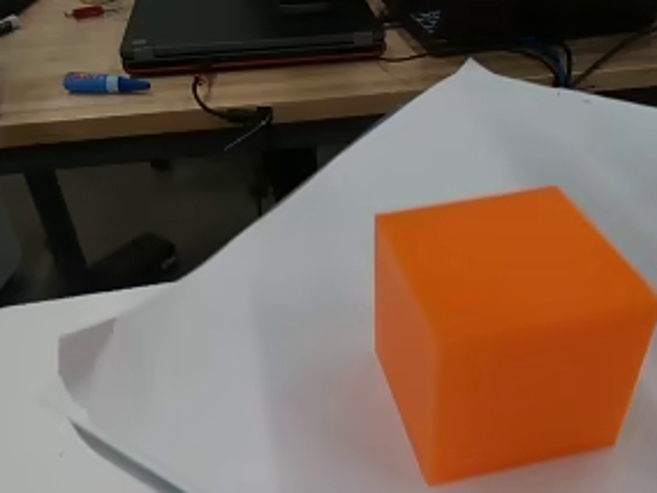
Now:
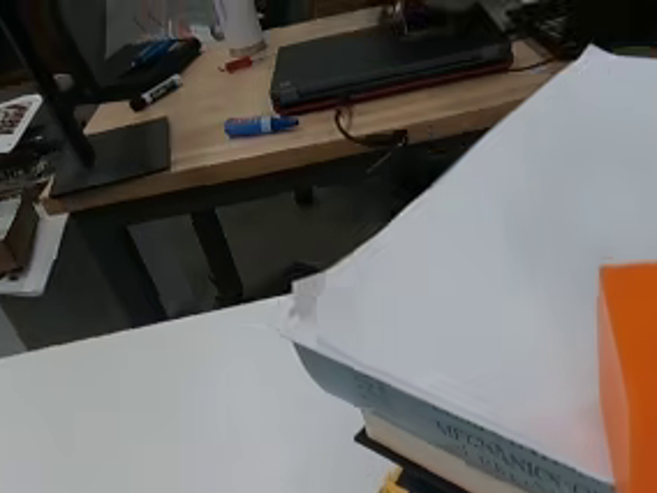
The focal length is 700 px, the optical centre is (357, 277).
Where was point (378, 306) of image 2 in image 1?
[180, 373]
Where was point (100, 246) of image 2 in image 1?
out of view
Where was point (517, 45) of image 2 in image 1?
[389, 33]
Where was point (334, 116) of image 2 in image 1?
[191, 84]
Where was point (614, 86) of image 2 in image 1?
[490, 105]
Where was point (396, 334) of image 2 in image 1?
[199, 418]
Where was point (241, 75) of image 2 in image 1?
[90, 25]
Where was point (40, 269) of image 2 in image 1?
out of view
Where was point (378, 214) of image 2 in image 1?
[240, 189]
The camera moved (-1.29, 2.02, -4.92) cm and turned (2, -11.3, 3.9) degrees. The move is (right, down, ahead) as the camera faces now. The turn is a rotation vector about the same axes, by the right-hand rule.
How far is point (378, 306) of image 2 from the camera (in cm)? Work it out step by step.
Same point in image 1: (180, 373)
Lens distortion: small
With the camera's turn undone = (180, 373) rotated by (-2, 11.3, -3.9) degrees = (329, 402)
Shift in y = 402 - 306 = 96 px
Pixels from centre = 402 - 277 = 125 px
Depth = (focal length · move down - pixels from centre · move ahead) / shift = (700 · 2.02 - 125 · (-4.92)) / 96 = (1414 - (-615)) / 96 = 2029 / 96 = 21.1 cm
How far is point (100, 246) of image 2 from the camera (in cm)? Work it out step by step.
Same point in image 1: out of view, so can't triangulate
Depth ≈ 107.4 cm
